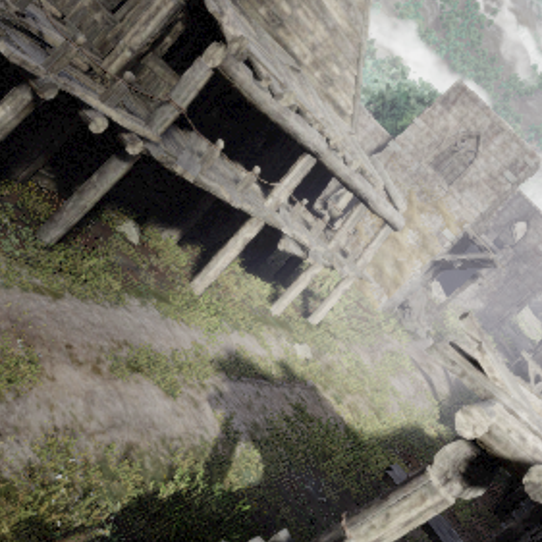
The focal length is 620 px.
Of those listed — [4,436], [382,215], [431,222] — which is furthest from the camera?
[431,222]

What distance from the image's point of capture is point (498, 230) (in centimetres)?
5183

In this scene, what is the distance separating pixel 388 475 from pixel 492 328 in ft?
147

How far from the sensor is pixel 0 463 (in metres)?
7.83

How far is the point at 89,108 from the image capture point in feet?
36.1

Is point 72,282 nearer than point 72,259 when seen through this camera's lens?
Yes

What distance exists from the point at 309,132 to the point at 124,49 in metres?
4.58

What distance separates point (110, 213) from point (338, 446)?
8037mm

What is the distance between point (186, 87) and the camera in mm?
12127

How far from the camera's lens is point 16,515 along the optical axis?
740 centimetres

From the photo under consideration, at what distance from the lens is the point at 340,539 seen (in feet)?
20.9

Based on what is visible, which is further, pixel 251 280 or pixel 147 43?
pixel 251 280

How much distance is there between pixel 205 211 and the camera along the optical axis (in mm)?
17664

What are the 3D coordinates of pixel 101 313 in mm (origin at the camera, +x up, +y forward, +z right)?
(-699, 11750, -2916)

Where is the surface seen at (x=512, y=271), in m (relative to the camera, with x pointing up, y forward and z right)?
(0.04, 50.95, 20.99)

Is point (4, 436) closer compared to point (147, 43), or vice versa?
point (4, 436)

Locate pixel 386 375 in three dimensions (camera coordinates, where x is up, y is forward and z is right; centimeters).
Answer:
(-396, 2380, 460)

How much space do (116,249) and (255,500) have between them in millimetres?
6464

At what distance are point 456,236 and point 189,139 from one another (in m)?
19.2

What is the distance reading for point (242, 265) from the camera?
20.5 meters

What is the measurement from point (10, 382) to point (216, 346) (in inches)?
242

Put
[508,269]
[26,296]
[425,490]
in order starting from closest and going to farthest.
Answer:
[425,490] < [26,296] < [508,269]

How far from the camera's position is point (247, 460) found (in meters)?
11.9
